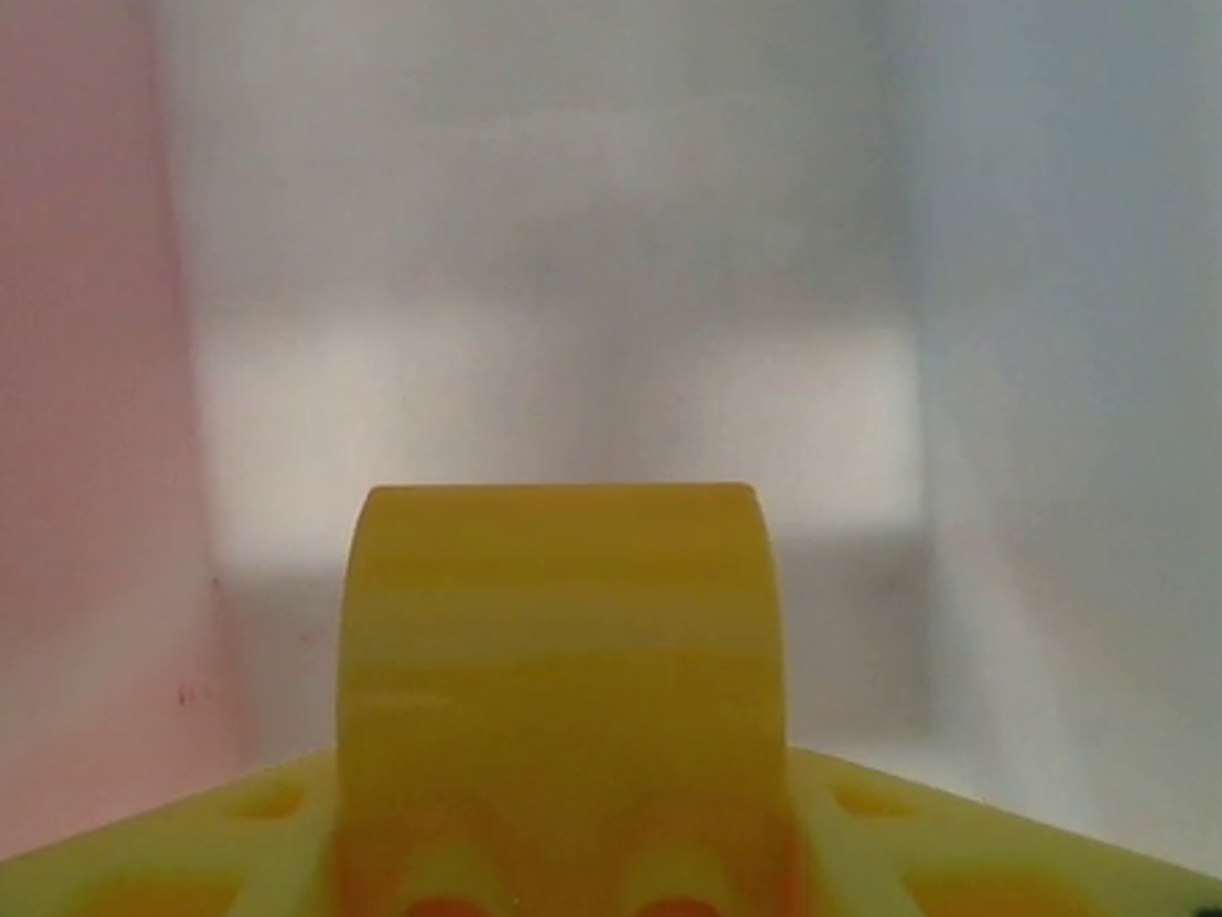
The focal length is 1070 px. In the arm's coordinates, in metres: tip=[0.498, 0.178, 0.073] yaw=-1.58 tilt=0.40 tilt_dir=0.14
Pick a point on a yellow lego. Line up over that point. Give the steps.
Yellow lego: at (564, 842)
Spot straight below the gripper: (564, 801)
Offset right in the picture: about 0.001 m
Offset up in the picture: about 0.005 m (measured parallel to the ground, though from here the point appears below the landing spot)
Picture right, in the arm's axes = (cos(yaw), sin(yaw)) = (cos(-1.58), sin(-1.58)) = (-0.009, -1.000)
Picture up, in the arm's axes = (-sin(yaw), cos(yaw)) = (1.000, -0.009)
Move = offset right * picture right + offset up * picture up = 0.001 * (-0.009, -1.000) + 0.005 * (1.000, -0.009) = (0.005, -0.001) m
Goal = tip + move = (0.498, 0.178) + (0.005, -0.001) = (0.503, 0.177) m
Distance to move = sqrt(0.005^2 + (-0.001)^2) = 0.005 m
Lined up before moving (within 0.02 m)? 0.005 < 0.02, so yes
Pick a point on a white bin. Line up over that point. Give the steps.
White bin: at (208, 137)
Spot straight below the gripper: (564, 801)
Offset right in the picture: about -0.052 m
Offset up in the picture: about 0.069 m
Picture right, in the arm's axes = (cos(yaw), sin(yaw)) = (cos(-1.58), sin(-1.58)) = (-0.009, -1.000)
Picture up, in the arm's axes = (-sin(yaw), cos(yaw)) = (1.000, -0.009)
Move = offset right * picture right + offset up * picture up = -0.052 * (-0.009, -1.000) + 0.069 * (1.000, -0.009) = (0.069, 0.051) m
Goal = tip + move = (0.498, 0.178) + (0.069, 0.051) = (0.567, 0.229) m
Distance to move = sqrt(0.069^2 + 0.051^2) = 0.086 m
Lined up before moving (within 0.02 m)? 0.086 >= 0.02, so no
